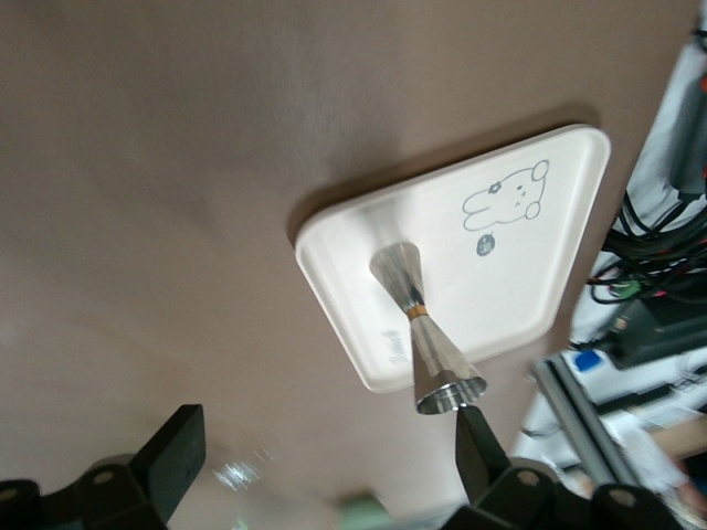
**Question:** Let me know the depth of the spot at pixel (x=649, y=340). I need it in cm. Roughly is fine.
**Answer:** 51 centimetres.

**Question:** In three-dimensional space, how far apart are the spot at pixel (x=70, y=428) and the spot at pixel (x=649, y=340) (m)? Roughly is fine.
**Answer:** 0.64 metres.

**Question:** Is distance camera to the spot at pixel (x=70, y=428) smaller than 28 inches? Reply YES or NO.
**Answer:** YES.

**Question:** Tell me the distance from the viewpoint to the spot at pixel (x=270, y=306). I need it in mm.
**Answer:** 342 millimetres.

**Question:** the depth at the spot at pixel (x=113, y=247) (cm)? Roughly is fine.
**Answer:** 26 centimetres.

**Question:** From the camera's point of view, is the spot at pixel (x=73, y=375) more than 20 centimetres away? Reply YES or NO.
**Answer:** YES.

